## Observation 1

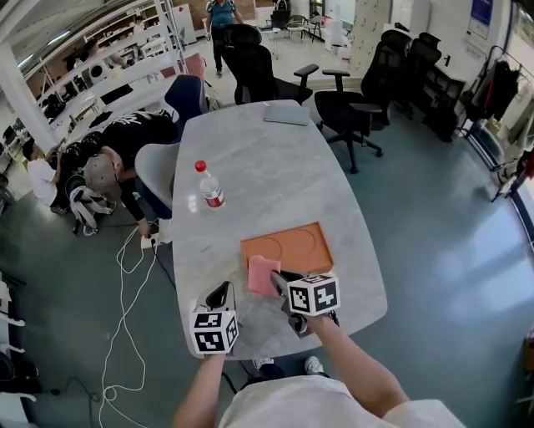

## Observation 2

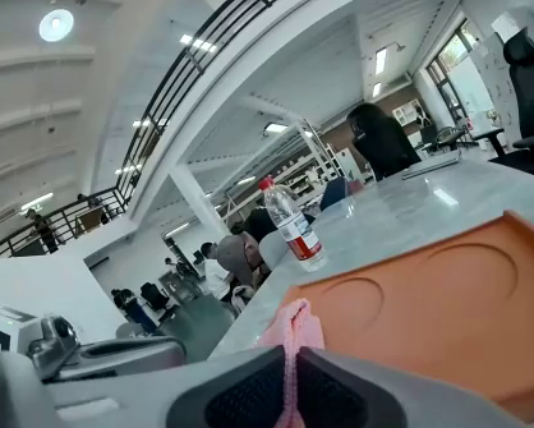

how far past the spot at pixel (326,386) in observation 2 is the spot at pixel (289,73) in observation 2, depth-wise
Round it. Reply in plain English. 286 centimetres behind.
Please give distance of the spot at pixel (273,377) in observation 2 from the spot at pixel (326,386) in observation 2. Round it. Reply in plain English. The distance is about 3 centimetres.
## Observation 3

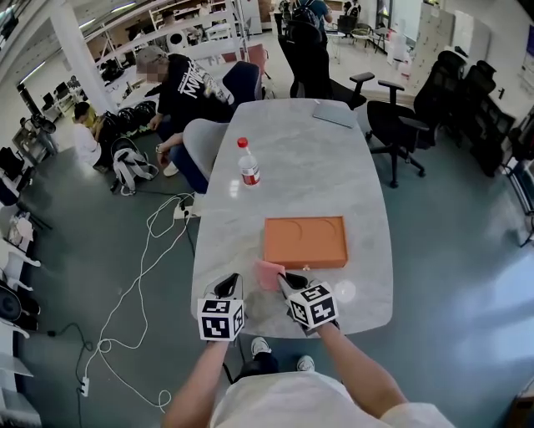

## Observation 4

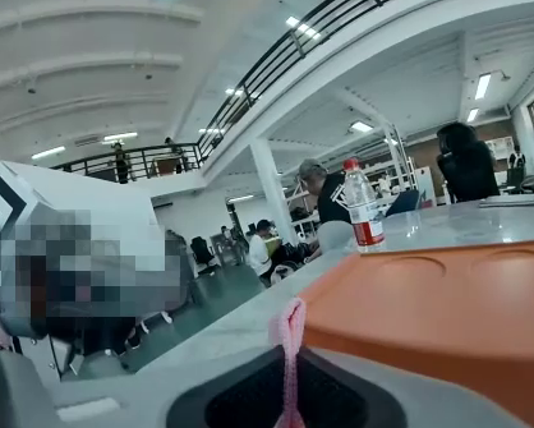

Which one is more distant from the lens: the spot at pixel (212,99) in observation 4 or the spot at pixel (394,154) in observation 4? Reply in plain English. The more distant is the spot at pixel (212,99) in observation 4.
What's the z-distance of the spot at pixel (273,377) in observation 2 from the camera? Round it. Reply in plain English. I'd say 7 centimetres.
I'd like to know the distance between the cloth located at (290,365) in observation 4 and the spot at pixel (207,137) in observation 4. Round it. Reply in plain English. That's roughly 539 centimetres.
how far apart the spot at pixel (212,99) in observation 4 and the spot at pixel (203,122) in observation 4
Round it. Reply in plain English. Around 70 centimetres.
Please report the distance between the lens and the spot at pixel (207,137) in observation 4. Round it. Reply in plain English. 485 centimetres.
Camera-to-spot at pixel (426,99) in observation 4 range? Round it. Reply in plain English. About 302 centimetres from the camera.
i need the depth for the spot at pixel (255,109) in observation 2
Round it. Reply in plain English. It's roughly 335 centimetres from the lens.
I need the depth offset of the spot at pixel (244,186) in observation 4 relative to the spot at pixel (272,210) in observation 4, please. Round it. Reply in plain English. It's 232 centimetres deeper.
